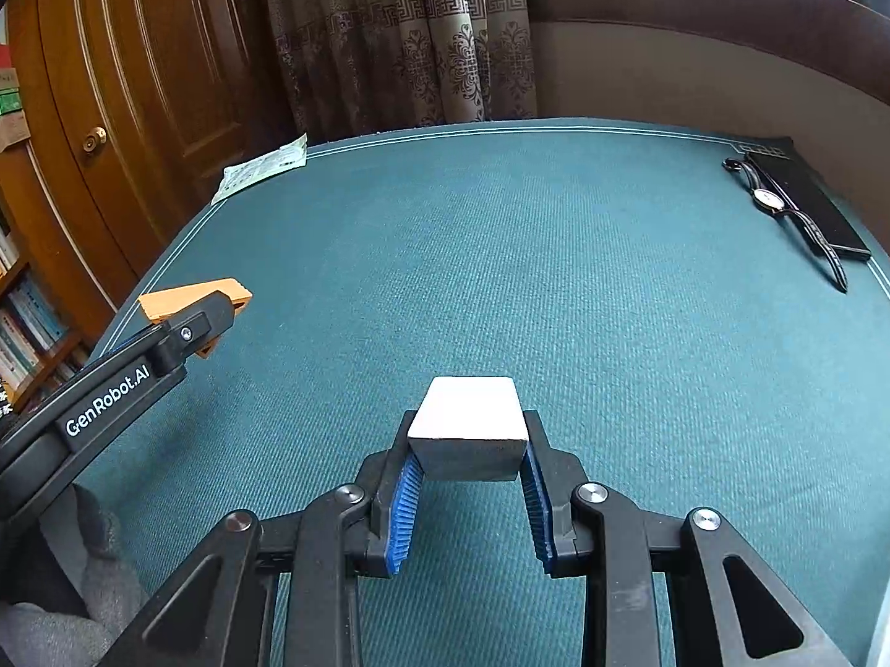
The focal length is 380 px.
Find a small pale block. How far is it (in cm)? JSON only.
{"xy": [467, 433], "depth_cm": 9.3}
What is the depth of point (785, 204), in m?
0.24
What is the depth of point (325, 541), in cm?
6.2
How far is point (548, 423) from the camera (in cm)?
16.2
